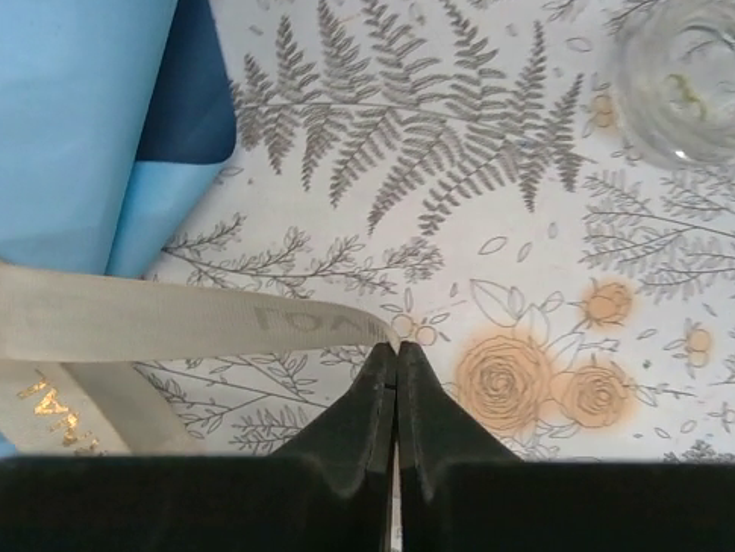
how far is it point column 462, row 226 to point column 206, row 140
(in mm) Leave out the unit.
106
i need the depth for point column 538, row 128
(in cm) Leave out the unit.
24.3
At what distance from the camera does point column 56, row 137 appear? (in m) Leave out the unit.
0.184
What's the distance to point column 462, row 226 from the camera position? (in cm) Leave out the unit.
24.2
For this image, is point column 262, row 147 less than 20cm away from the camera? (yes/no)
No.
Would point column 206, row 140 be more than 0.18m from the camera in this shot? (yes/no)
Yes.
